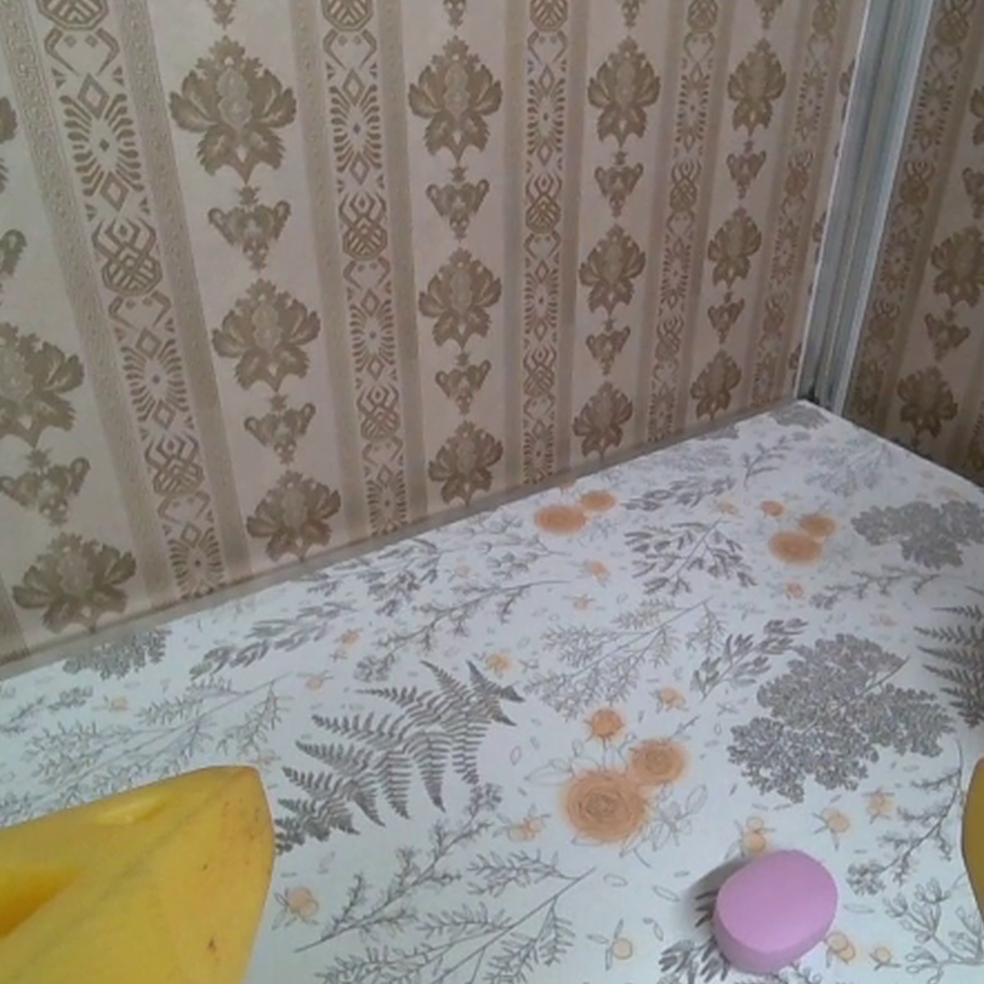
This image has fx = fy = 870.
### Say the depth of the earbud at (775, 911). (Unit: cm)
Looks like 38.0 cm.

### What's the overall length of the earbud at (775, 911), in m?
It measures roughly 0.062 m.

